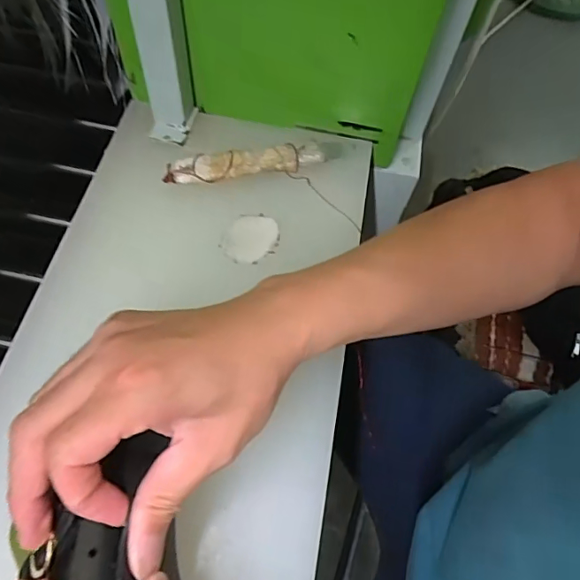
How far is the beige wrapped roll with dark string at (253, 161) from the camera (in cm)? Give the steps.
Edge pixels: (165, 173), (325, 155)
Actual size ≈ 14.3 cm
Size in the image = √((325 − 165)² + (173 − 155)²) = 161 px
Focal length ≈ 500 px
Distance from the camera = focal length × actual size / size in the image = 500 × 14.3 / 161 = 44.4 cm
